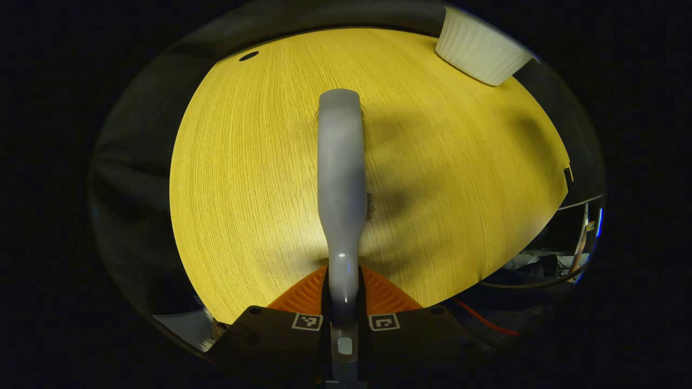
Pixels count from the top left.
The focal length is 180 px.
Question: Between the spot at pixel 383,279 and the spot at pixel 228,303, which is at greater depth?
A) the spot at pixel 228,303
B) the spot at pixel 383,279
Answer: A

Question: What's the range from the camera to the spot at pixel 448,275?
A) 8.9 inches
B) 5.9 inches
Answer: B

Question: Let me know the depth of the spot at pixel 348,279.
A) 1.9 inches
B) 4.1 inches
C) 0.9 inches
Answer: B

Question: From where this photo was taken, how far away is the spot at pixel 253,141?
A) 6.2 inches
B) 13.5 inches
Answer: A

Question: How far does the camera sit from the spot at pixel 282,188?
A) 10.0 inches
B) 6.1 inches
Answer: B

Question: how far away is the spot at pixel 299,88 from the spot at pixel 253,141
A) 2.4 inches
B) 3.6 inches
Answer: B

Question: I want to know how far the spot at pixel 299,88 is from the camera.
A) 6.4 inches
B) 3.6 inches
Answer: A

